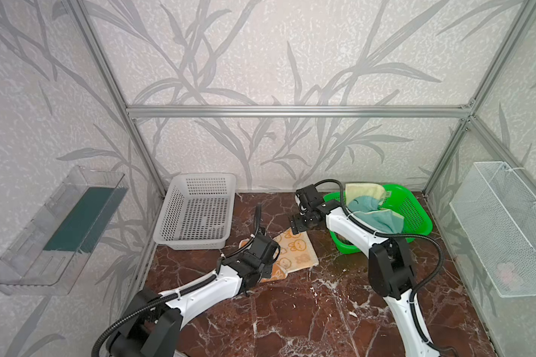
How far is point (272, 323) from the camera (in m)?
0.873
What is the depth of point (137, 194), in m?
1.081
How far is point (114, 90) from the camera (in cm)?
88.6
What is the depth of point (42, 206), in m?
0.658
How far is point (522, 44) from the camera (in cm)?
78.5
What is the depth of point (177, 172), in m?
1.196
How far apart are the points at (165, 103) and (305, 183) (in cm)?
63.7
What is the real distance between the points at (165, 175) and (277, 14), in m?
0.762
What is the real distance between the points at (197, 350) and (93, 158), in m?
0.659
